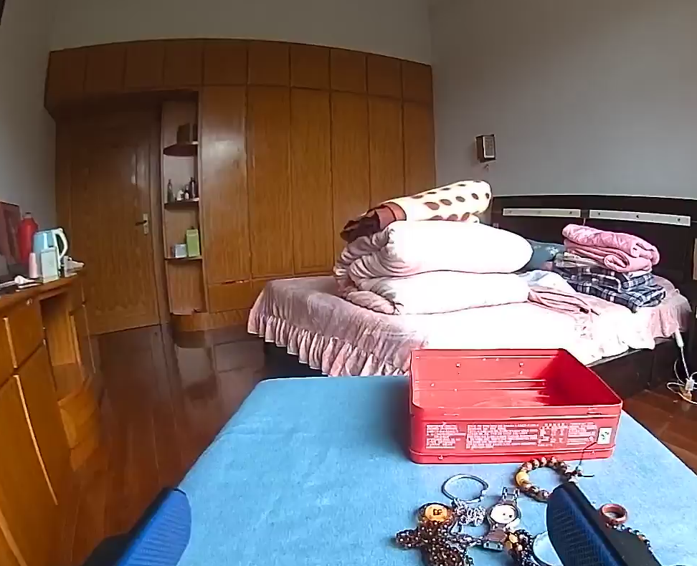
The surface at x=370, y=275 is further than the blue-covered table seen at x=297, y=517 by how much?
122.2 centimeters.

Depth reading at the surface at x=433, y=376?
64.6 centimeters.

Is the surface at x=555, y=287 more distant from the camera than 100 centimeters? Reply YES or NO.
YES.

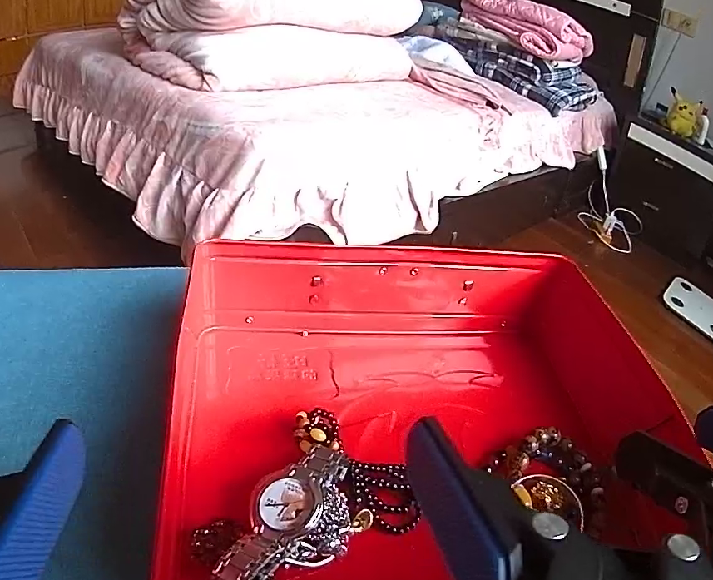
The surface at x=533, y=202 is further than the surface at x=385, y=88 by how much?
42.0 centimeters.

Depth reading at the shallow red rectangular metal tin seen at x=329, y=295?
31.2 centimeters.

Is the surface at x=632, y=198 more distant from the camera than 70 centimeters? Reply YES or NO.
YES.

